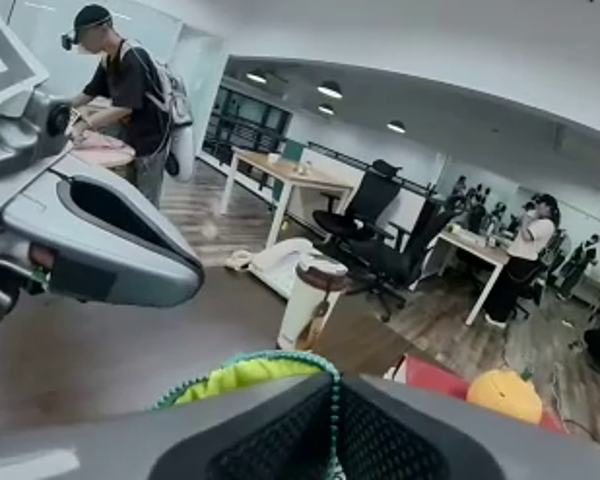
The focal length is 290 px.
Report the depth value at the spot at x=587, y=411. That's 1580 mm.
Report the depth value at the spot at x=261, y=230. That's 3293 mm.
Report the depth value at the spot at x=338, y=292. That's 469 mm.
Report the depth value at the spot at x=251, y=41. That's 4287 mm.
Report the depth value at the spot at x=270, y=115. That's 5695 mm.
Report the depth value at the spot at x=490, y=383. That's 294 mm.
